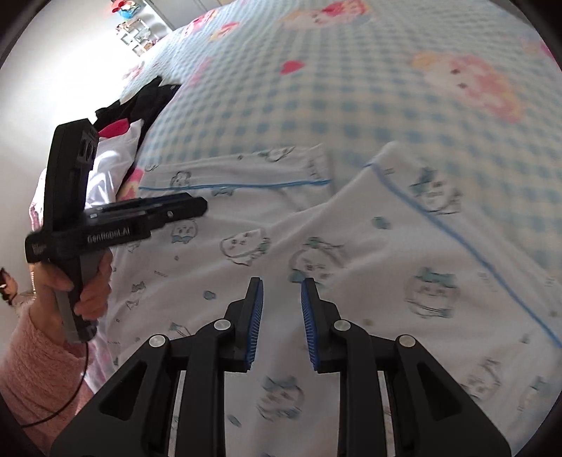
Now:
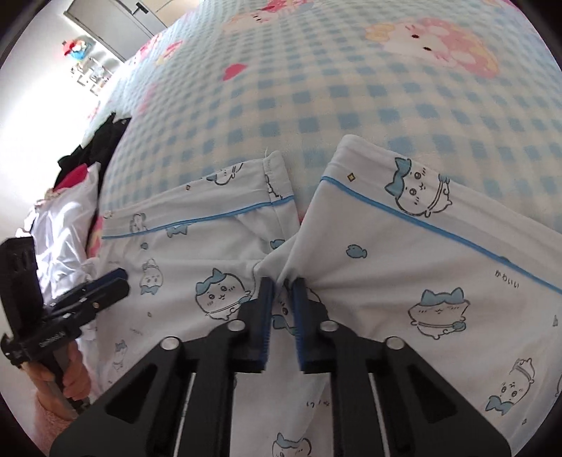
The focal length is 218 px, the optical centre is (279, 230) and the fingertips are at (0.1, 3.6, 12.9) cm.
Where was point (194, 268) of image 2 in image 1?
[230, 224]
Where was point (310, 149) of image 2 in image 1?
[349, 151]
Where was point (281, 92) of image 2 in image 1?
[332, 97]
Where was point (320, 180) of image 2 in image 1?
[362, 167]
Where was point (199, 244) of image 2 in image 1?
[240, 206]
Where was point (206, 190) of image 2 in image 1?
[256, 162]
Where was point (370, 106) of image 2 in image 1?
[403, 127]
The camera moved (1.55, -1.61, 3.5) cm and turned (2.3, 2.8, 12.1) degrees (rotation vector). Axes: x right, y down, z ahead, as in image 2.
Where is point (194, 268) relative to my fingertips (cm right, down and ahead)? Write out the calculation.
Same point in image 1: (230, 224)
Lens distortion: too large to triangulate
Depth ≈ 15.0 cm
Right of the camera ≈ -6.3 cm
Down from the camera ≈ 2.8 cm
From the fingertips = (right, down, depth) - fingertips = (-6.3, 2.8, 15.0) - (0.1, 3.6, 12.9) = (-6.4, -0.8, 2.1) cm
Is that point where the fingertips would close? no
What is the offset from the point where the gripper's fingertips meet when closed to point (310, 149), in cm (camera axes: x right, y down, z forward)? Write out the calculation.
Same point in image 1: (349, 151)
Lens distortion: too large to triangulate
Depth ≈ 14.2 cm
Right of the camera ≈ 2.1 cm
Down from the camera ≈ -5.5 cm
From the fingertips = (right, down, depth) - fingertips = (2.1, -5.5, 14.2) - (0.1, 3.6, 12.9) = (2.0, -9.1, 1.3) cm
Is that point where the fingertips would close? no
